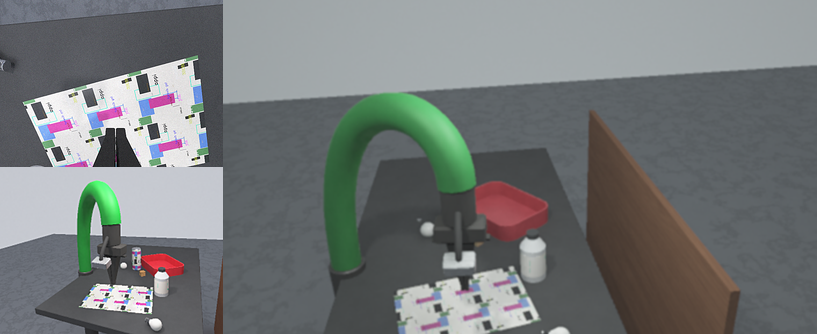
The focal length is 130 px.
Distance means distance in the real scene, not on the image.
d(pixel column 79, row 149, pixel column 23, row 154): 0.109 metres
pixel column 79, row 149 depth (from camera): 0.236 metres
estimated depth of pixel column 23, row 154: 0.239 metres
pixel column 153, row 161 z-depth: 0.242 metres
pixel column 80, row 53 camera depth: 0.195 metres
